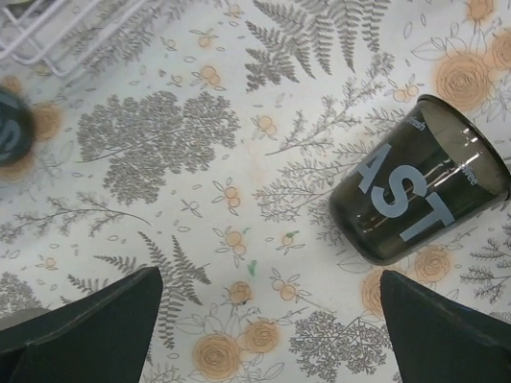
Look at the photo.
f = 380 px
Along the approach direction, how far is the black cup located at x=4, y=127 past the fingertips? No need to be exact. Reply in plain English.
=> The approach-axis offset between the TCP and the black cup located at x=4, y=127 is 143mm.
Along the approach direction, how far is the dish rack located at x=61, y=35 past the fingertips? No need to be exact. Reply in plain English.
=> The approach-axis offset between the TCP and the dish rack located at x=61, y=35 is 229mm.
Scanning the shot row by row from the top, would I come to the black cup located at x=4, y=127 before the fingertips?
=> Yes.
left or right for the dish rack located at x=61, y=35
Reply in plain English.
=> Relative to the gripper, the dish rack located at x=61, y=35 is on the left.
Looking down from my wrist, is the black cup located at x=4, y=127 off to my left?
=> yes
